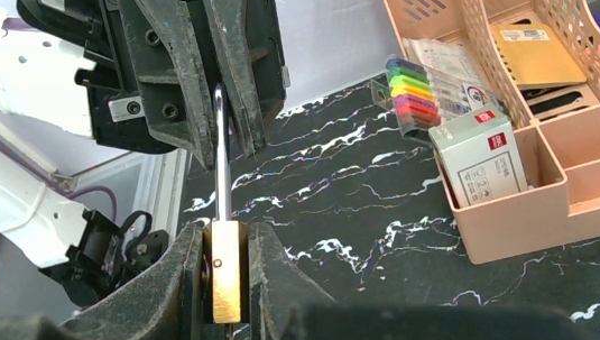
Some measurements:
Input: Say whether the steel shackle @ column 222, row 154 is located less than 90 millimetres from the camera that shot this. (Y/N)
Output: N.
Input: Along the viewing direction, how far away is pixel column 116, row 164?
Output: 830 millimetres.
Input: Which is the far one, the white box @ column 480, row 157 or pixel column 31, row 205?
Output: Pixel column 31, row 205.
